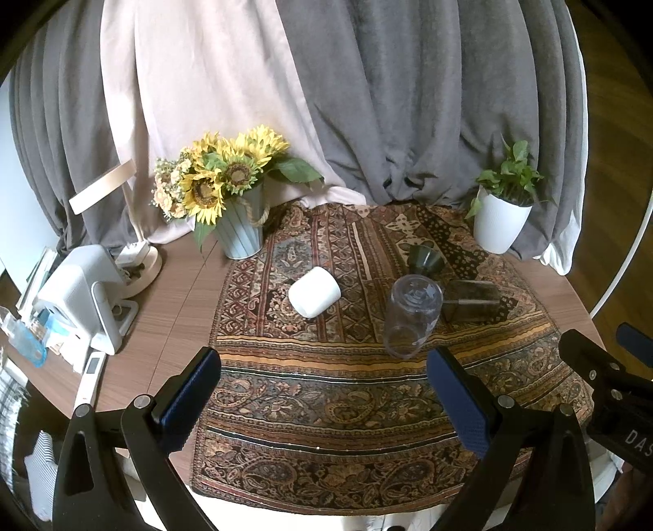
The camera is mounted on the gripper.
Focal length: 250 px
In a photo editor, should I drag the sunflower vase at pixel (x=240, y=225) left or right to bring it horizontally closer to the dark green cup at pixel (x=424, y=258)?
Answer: right
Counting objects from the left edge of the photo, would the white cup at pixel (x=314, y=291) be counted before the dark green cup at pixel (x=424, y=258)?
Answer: yes
